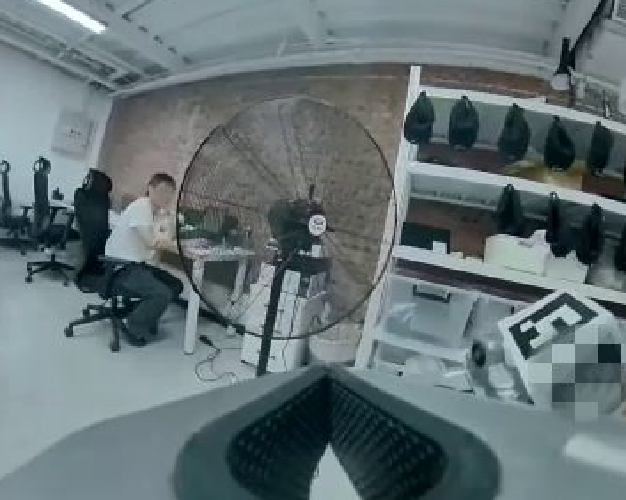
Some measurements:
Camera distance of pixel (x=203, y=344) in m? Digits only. 1.91
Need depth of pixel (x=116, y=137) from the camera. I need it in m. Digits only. 3.17
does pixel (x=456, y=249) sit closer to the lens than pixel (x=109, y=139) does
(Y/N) Y
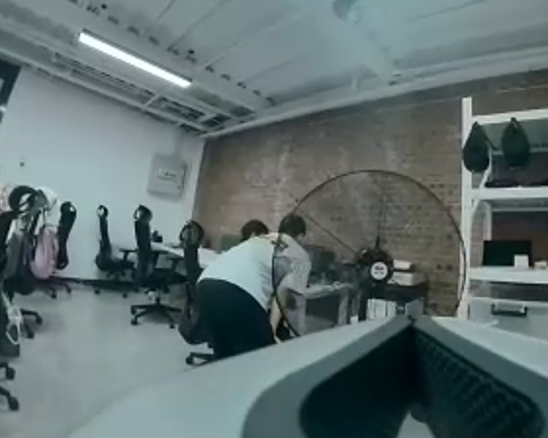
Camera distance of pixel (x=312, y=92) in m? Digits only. 3.43
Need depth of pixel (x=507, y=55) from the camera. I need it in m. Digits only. 1.41
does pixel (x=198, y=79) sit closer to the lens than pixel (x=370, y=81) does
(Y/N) N
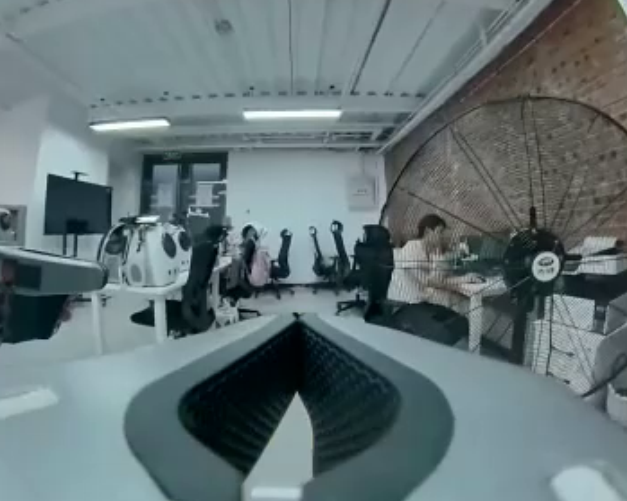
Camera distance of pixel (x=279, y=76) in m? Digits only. 2.58
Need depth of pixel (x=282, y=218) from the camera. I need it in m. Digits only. 4.34
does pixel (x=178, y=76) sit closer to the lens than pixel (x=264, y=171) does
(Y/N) Y
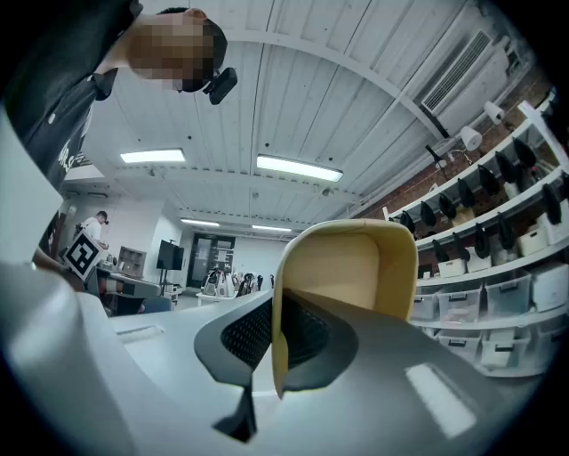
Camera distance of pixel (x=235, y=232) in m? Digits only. 4.64
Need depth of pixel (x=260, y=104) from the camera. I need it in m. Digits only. 1.19
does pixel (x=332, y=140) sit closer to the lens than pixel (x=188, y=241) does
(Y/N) Y
